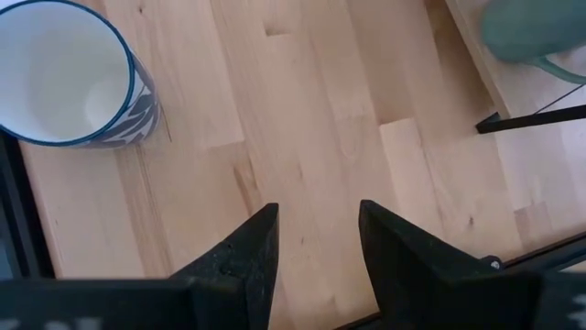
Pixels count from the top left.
What vertical jog, in the tool frame, puts the fingertips in line with the mug located at (80, 101)?
Up: 16 millimeters.
The mug located at (80, 101) sideways from the fingers: how far?
[A] left: 204 millimeters
[B] right: 204 millimeters
[A]
How much farther forward along the gripper's axis is the mug located at (80, 101) than the fingertips?
[A] 174 millimeters
[B] 103 millimeters
[C] 296 millimeters
[A]
